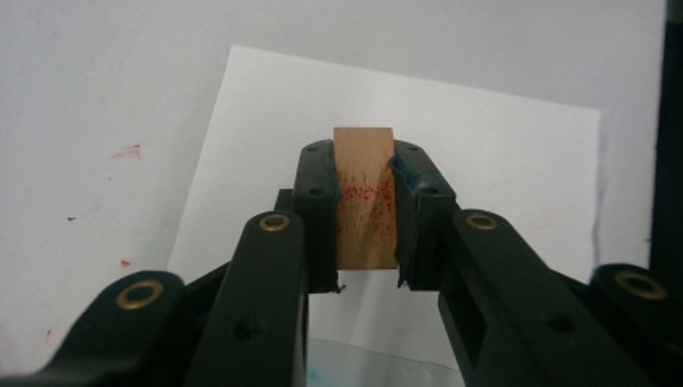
Tell me the distance from the viewpoint to point (208,63). Give it in cm.

14.2

Is point (347,221) nearer the camera than point (485,179) is?

yes

does point (203,57) sit further than 8 centimetres away from the lens

yes

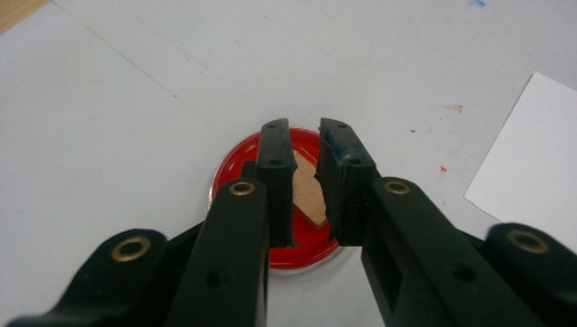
Tell me the distance from the viewpoint to point (272,136). Give it in cm.

9.9

Is point (310,165) nearer the camera than point (37,75) is?

yes

does point (415,44) sit further than 9 centimetres away from the lens

yes

